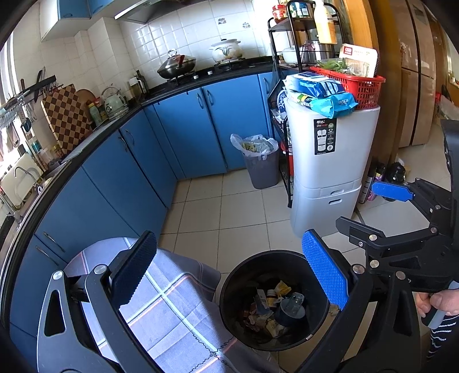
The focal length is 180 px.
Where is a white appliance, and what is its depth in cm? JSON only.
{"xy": [330, 150], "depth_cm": 52.9}
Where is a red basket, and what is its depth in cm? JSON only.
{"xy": [365, 89], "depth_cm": 35.4}
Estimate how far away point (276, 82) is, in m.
0.94
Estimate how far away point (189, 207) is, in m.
1.31
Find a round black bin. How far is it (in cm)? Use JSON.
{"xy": [263, 270], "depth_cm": 40.6}
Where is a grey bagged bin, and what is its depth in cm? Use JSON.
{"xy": [263, 171], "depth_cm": 116.8}
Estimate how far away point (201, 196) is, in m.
1.38
